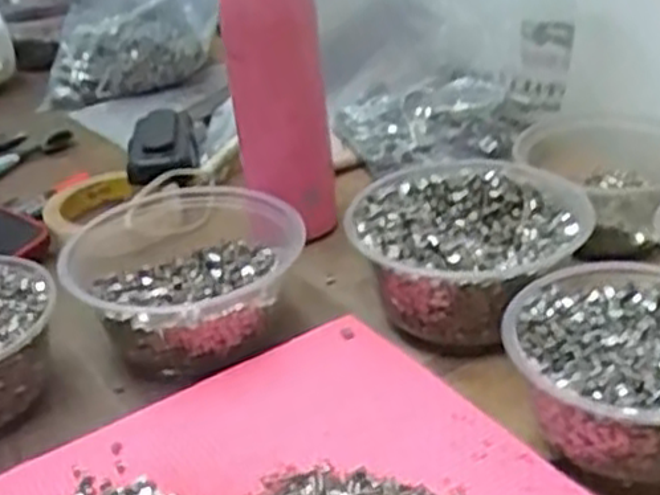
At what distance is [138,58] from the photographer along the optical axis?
92.4cm

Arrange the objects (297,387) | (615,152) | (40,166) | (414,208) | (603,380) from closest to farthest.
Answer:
(603,380) < (297,387) < (414,208) < (615,152) < (40,166)

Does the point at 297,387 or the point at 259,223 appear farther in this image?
the point at 259,223

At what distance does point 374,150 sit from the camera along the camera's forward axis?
0.673 metres

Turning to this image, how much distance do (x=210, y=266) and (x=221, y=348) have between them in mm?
78

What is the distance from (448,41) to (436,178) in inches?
6.72

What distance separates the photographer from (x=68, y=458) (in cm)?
43.9

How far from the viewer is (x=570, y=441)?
0.407m

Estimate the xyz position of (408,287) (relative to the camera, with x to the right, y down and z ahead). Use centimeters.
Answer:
(4.2, 2.1, 48.7)

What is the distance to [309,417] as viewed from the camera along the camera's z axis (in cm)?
45.0

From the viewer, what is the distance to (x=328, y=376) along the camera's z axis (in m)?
0.479

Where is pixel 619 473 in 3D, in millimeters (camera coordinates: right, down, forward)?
(126, 98, 403)

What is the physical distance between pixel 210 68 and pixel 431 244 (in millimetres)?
492

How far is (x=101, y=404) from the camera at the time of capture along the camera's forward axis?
501 mm

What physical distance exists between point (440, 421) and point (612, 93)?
0.352 meters

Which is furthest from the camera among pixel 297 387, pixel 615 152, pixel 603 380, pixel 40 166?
pixel 40 166

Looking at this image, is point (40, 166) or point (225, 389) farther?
point (40, 166)

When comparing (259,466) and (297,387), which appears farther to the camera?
(297,387)

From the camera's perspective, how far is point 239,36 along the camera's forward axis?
0.531 metres

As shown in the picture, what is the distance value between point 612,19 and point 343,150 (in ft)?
0.725

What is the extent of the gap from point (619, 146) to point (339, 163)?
0.205 meters

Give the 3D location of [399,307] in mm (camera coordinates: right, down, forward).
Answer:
(38, 33, 507)

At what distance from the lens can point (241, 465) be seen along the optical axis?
424 millimetres
